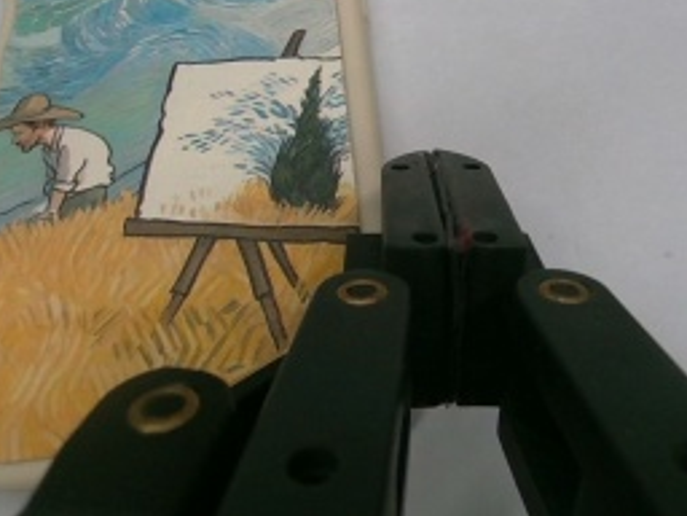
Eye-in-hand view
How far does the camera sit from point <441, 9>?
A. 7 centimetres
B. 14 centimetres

B

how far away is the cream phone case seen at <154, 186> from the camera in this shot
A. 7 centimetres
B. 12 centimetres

B

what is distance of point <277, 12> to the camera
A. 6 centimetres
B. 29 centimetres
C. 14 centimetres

C

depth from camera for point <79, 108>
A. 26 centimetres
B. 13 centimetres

B

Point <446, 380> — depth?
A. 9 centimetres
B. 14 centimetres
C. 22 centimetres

A

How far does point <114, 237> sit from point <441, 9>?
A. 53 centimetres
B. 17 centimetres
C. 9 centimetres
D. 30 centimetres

C

